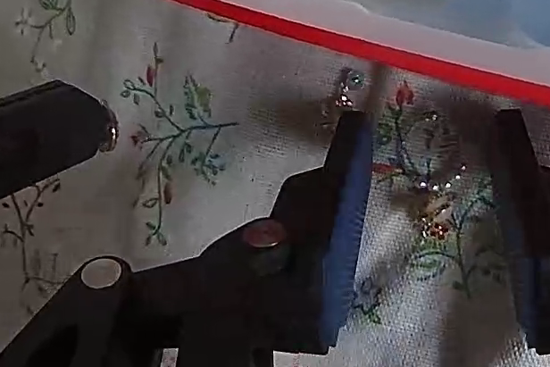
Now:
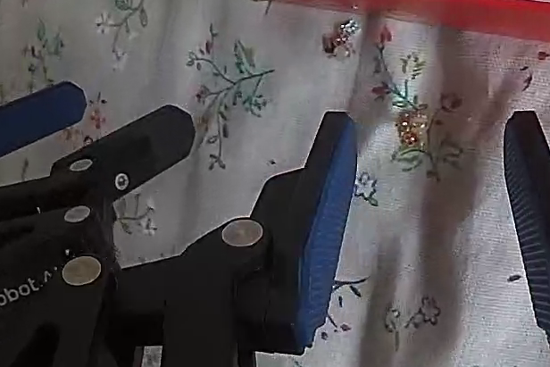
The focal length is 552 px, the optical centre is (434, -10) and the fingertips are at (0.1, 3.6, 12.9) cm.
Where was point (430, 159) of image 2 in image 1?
[460, 267]
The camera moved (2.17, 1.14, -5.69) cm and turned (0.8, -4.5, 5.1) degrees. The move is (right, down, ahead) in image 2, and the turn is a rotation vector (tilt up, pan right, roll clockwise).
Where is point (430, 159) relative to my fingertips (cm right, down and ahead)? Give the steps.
Same point in image 1: (460, 267)
Lens distortion: too large to triangulate
Depth ≈ 16.9 cm
Right of the camera = (x - centre x) × depth / focal length = (430 - 434) × 16.9 / 552 = -0.1 cm
Down from the camera = (y - centre y) × depth / focal length = (159 - (-10)) × 16.9 / 552 = 5.2 cm
From the fingertips = (right, down, depth) - fingertips = (-0.1, 5.2, 16.9) - (0.1, 3.6, 12.9) = (-0.2, 1.6, 4.0) cm
If I closed now, would that point be between the fingertips? no
